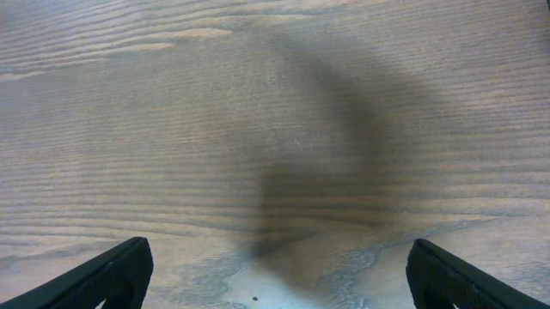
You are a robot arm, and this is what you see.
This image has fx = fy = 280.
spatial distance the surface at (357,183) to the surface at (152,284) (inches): 6.6
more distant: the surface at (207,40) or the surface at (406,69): surface at (207,40)
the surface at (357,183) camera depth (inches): 7.6
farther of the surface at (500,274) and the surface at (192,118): surface at (192,118)
